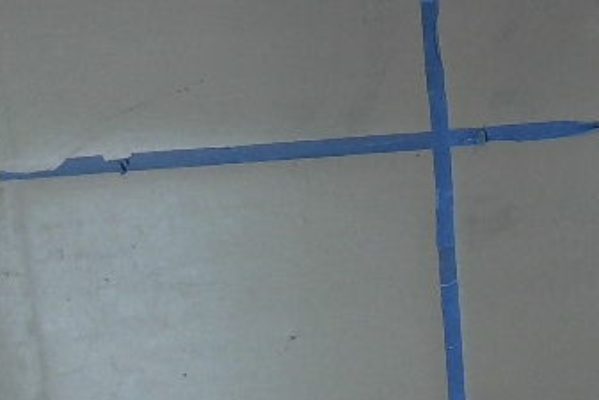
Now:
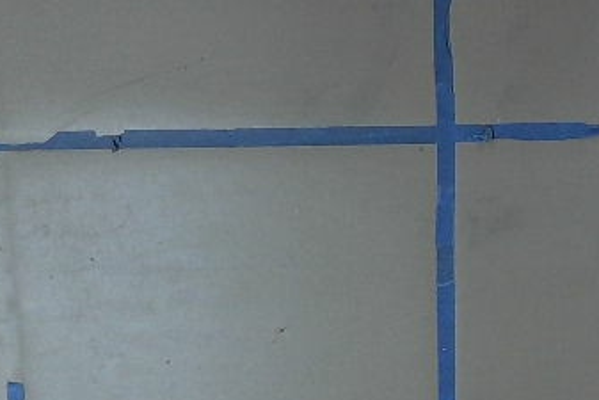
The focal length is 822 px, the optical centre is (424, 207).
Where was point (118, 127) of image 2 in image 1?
[124, 150]
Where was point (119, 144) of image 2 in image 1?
[127, 167]
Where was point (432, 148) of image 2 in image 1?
[429, 153]
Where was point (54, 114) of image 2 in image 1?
[63, 142]
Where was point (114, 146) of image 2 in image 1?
[122, 169]
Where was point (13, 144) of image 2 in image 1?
[25, 173]
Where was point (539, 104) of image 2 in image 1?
[529, 105]
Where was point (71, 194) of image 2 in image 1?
[84, 218]
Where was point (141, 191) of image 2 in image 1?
[150, 211]
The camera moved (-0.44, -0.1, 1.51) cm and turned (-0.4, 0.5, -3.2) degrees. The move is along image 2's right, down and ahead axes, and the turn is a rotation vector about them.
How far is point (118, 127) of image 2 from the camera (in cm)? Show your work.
Same point in image 1: (124, 150)
Lens distortion: small
Without the rotation = (124, 150) rotated by (0.4, -0.5, 3.2) degrees = (120, 127)
Parallax in x = 120 - 118 = 2 px, too small to triangulate
Depth ≈ 44.8 cm
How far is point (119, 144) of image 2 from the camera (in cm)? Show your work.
Same point in image 1: (127, 167)
Lens distortion: small
Without the rotation = (127, 167) rotated by (0.4, -0.5, 3.2) degrees = (122, 144)
Parallax in x = 122 - 119 = 3 px, too small to triangulate
Depth ≈ 44.9 cm
